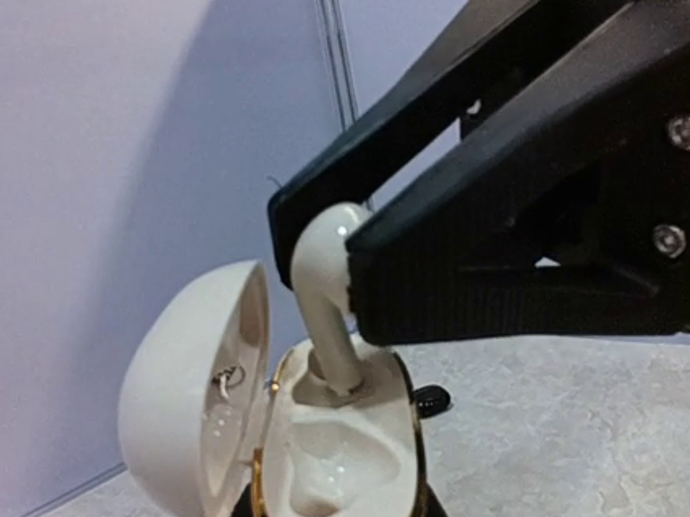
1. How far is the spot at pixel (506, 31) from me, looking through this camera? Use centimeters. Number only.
9.9
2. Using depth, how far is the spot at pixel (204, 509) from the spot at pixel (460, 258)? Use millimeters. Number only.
50
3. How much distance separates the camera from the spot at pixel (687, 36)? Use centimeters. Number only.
7.0
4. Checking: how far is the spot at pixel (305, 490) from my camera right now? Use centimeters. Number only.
6.7
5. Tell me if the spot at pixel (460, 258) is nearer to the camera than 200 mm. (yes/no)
yes
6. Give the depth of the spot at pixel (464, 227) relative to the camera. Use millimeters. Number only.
72
